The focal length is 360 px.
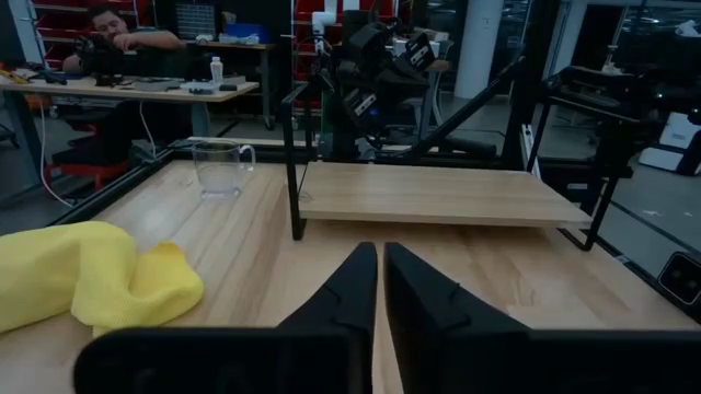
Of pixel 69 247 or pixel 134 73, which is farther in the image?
pixel 134 73

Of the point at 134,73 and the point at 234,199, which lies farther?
the point at 134,73

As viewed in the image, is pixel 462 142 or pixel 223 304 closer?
pixel 223 304

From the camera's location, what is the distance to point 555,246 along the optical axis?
0.48m

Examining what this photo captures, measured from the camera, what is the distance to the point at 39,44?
12.001ft

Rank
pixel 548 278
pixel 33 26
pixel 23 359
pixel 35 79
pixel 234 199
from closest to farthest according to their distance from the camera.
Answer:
pixel 23 359 < pixel 548 278 < pixel 234 199 < pixel 35 79 < pixel 33 26

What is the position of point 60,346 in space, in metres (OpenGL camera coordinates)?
(-0.233, -0.117, -0.280)

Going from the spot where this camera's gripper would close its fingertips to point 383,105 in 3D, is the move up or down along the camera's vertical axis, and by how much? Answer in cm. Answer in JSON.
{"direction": "up", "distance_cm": 17.5}

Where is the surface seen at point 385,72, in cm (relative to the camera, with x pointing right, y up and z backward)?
(5.0, 19.9, -55.3)

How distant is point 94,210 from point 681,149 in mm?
4661

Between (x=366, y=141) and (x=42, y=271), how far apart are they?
55.7 cm

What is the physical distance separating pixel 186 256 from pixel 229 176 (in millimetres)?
228

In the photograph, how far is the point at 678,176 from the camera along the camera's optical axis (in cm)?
337.3

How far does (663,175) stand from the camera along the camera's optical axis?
11.090ft

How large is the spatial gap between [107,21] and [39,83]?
0.57 m

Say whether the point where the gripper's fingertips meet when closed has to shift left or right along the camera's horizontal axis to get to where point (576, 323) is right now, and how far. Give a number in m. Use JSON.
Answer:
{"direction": "right", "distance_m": 0.212}

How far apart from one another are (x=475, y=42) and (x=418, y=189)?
4960 mm

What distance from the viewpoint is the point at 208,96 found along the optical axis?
1918mm

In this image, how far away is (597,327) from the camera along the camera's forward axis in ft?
1.14

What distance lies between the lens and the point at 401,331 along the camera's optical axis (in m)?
0.09

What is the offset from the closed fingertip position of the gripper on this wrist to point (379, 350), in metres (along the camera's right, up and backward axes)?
(0.012, -0.109, -0.190)

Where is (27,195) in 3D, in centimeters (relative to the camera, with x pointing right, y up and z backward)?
(-234.1, 3.3, -252.6)

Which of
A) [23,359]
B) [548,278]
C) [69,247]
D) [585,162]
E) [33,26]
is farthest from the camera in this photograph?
[33,26]

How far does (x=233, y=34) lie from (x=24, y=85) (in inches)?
86.76

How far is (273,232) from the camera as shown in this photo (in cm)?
45.4

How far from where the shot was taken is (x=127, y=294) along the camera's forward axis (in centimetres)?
28.4

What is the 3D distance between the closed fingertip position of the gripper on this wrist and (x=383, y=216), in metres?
0.34
